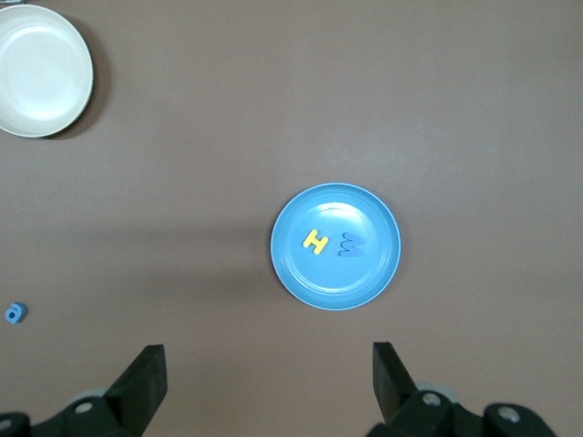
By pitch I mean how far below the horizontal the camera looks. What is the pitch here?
85°
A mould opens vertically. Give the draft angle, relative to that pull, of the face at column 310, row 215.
86°
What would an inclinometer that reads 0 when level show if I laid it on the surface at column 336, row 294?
20°
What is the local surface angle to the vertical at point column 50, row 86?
89°
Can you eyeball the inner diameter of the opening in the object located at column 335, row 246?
19 centimetres
